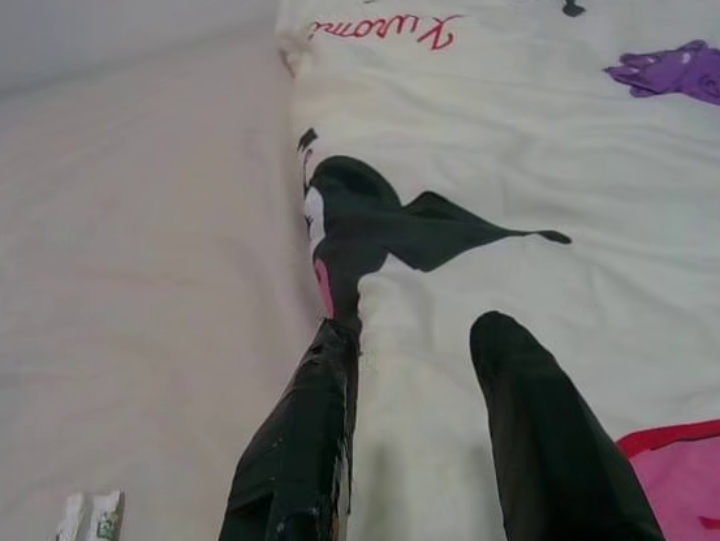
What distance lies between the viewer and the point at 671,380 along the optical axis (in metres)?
0.202

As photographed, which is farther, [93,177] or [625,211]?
[93,177]

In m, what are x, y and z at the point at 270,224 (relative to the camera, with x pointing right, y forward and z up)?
(-0.067, 0.404, 0.034)

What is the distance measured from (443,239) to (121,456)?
0.210 metres

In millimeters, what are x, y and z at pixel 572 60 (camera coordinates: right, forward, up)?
(157, 396, 155)

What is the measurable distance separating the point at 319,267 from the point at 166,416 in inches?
4.78

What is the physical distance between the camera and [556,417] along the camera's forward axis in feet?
0.237

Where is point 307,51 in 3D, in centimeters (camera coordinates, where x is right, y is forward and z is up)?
(-4.8, 50.2, 20.3)

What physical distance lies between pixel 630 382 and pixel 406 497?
97mm

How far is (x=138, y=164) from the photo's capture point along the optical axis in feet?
1.741

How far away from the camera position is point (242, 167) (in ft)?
1.561

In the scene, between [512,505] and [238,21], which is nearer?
[512,505]

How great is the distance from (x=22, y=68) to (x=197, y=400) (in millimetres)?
773

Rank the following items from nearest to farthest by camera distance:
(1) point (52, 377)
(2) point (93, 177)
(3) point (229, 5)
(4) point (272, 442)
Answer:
(4) point (272, 442) < (1) point (52, 377) < (2) point (93, 177) < (3) point (229, 5)

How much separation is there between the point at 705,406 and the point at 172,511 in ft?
0.781

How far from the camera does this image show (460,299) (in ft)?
0.821

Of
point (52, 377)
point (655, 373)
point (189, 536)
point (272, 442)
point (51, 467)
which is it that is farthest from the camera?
point (52, 377)

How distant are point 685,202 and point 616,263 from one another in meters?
0.061

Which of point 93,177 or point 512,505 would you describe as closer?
point 512,505

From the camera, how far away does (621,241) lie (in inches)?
10.31

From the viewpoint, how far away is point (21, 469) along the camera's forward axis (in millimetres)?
297

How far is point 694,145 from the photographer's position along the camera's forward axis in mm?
304

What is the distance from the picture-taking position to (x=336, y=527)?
0.070m
